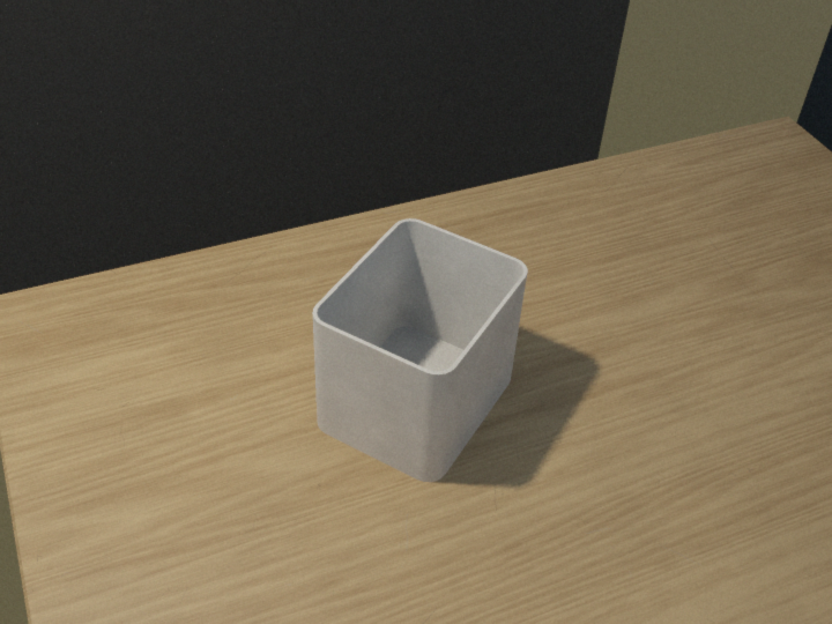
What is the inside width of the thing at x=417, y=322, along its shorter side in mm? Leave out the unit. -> 92
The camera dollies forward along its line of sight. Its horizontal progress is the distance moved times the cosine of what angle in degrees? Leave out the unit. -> 44
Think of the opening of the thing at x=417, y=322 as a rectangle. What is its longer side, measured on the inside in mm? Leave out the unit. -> 114
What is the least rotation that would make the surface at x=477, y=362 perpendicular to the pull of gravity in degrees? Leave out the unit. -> 90
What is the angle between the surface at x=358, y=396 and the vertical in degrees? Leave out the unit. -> 0
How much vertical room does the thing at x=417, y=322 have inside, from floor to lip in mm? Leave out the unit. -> 100
